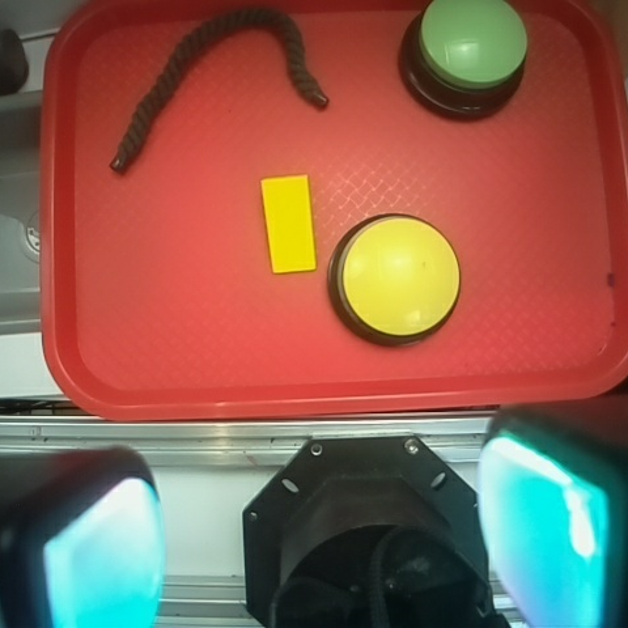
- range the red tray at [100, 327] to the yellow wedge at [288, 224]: 14.4 cm.
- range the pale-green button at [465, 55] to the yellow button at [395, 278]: 14.9 cm.
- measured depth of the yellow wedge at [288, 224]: 28.2 cm.
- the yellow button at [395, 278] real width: 7.4 cm.
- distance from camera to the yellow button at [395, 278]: 26.3 cm.
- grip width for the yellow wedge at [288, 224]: 3.1 cm.
